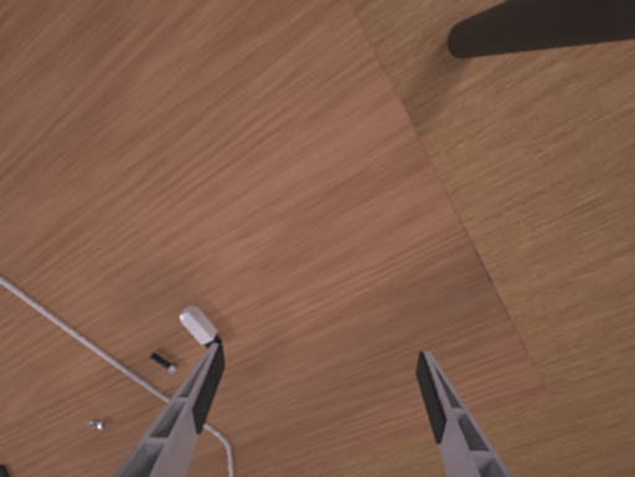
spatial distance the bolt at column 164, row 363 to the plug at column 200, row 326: 79 millimetres
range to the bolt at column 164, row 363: 374 millimetres
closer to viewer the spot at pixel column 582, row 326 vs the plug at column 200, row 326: The plug at column 200, row 326
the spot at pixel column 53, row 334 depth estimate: 378 millimetres
